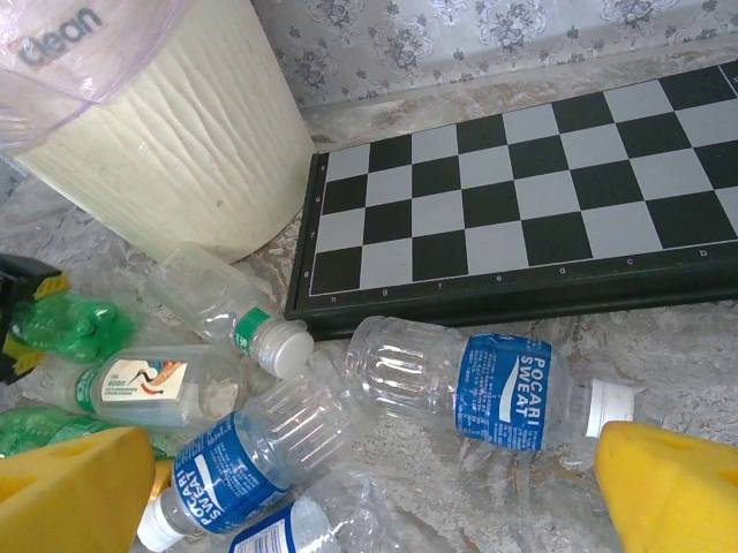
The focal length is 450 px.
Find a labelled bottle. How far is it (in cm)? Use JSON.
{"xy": [201, 288], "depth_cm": 36.2}
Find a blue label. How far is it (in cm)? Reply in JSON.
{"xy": [503, 375], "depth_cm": 24.1}
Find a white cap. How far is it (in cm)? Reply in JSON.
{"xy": [614, 400], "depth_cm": 23.3}
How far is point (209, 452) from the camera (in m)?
0.270
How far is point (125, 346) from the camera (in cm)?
42.2
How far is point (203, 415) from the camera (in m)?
0.309
